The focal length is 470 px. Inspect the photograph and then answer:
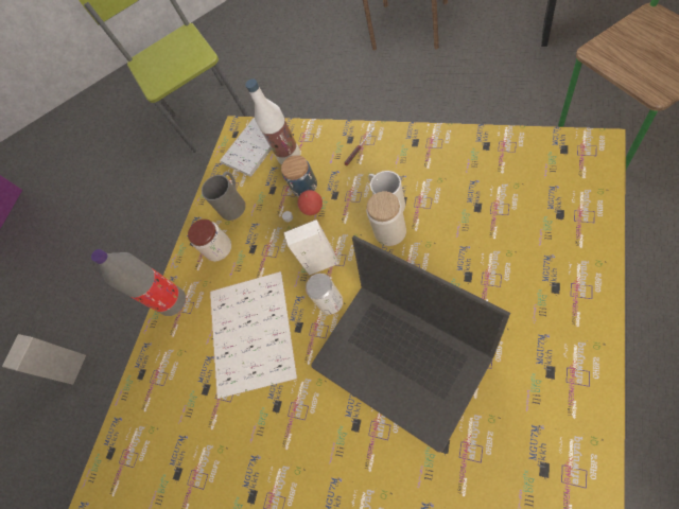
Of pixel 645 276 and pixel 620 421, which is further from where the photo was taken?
pixel 645 276

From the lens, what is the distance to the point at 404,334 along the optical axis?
3.680ft

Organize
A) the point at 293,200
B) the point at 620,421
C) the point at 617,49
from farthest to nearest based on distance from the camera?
the point at 617,49 → the point at 293,200 → the point at 620,421

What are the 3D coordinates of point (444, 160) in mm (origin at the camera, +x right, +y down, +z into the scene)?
(295, -265, 1320)

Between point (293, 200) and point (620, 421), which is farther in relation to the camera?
point (293, 200)

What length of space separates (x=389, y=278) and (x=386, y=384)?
0.248 meters

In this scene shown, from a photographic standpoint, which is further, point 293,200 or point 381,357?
point 293,200

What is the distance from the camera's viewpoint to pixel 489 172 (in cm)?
127.1

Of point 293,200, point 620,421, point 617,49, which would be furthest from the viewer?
point 617,49

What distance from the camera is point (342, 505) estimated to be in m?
1.007

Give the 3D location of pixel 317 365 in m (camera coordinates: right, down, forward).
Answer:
(-0.053, 0.270, 1.138)

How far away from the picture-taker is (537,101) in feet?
8.068

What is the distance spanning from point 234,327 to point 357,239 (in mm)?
453

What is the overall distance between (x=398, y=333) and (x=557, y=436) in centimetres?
39.4

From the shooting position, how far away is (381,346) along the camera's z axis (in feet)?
3.679

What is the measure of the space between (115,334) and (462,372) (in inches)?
78.97

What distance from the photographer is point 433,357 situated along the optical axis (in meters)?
1.082

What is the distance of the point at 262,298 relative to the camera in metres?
1.264

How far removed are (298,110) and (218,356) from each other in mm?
1960

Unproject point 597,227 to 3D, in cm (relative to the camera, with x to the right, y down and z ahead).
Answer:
(62.8, -6.6, 113.8)

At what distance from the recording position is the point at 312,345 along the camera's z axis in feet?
3.857

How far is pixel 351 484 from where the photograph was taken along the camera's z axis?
1.020 m

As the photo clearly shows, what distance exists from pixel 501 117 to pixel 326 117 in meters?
0.976
